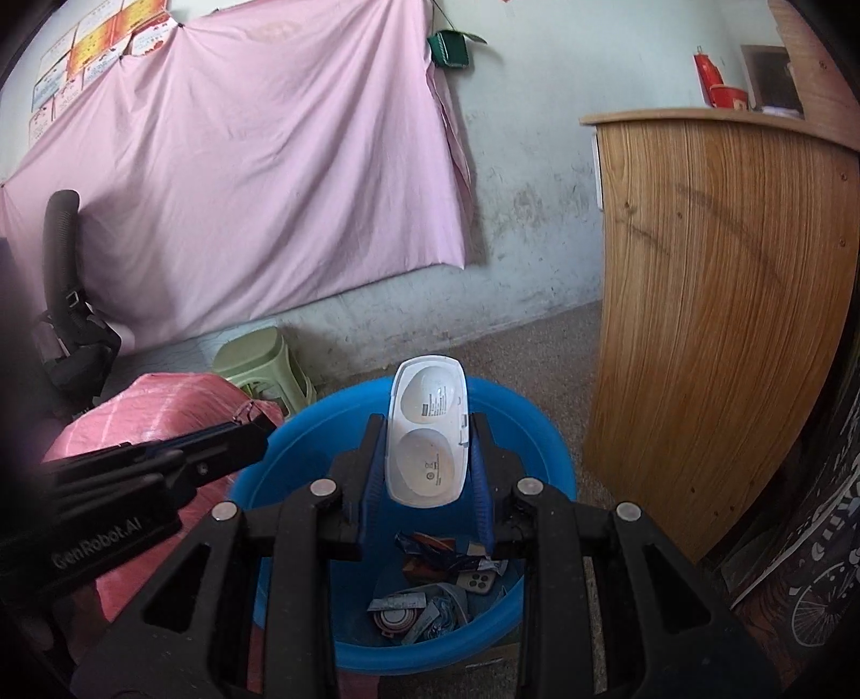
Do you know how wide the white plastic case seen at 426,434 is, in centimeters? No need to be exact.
3 centimeters
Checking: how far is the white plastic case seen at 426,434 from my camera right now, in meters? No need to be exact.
0.10 meters
